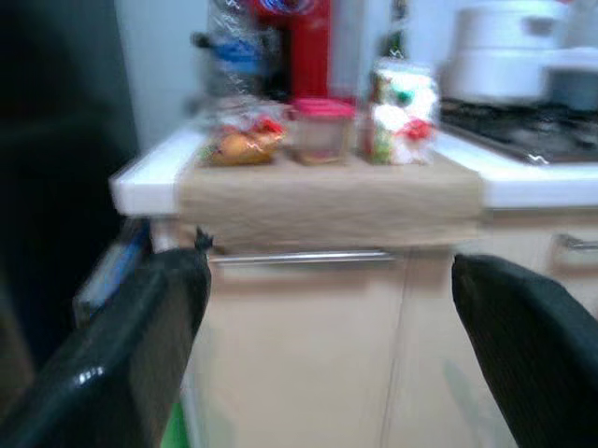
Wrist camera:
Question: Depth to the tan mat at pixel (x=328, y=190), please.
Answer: Relative to the camera, the tan mat at pixel (x=328, y=190) sits at a depth of 37.9 centimetres.

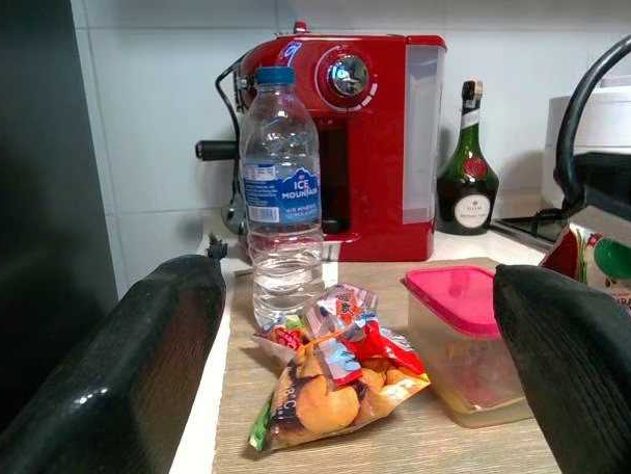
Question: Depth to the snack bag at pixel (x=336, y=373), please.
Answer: Relative to the camera, the snack bag at pixel (x=336, y=373) sits at a depth of 22.8 centimetres.

